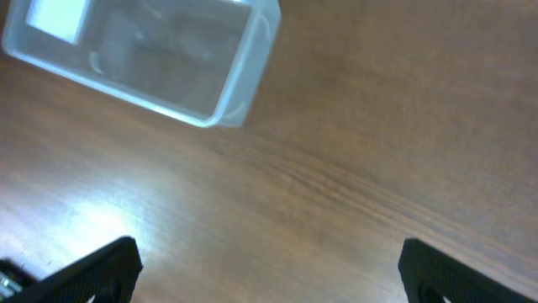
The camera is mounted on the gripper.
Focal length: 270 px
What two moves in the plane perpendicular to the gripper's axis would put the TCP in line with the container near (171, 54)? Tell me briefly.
143mm left and 34mm up, roughly.
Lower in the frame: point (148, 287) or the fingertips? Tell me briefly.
In the frame, point (148, 287) appears lower than the fingertips.
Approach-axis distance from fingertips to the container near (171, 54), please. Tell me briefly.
Roughly 351mm ahead of the tips.
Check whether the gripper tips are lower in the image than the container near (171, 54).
Yes.
